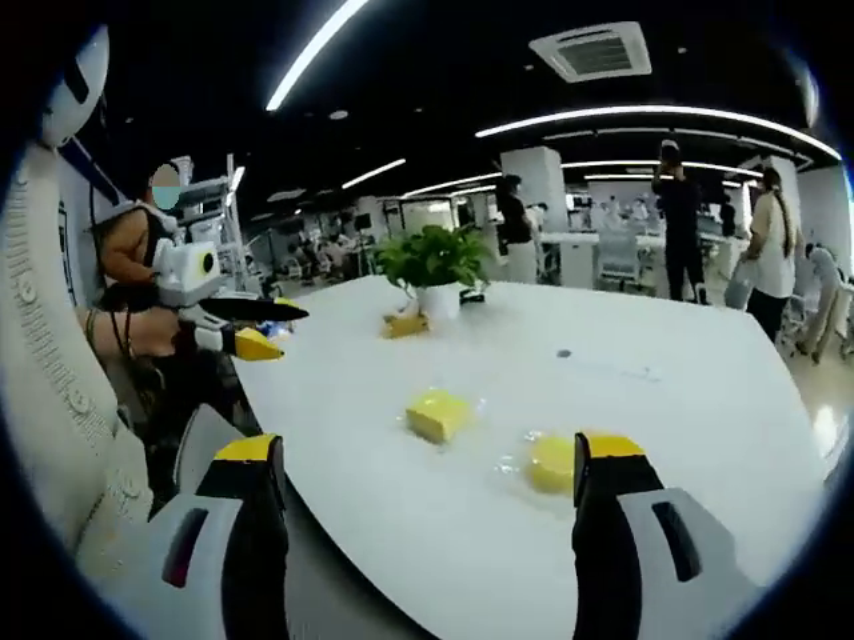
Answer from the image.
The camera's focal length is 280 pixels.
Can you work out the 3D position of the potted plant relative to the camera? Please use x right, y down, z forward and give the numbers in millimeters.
(15, -158, 805)
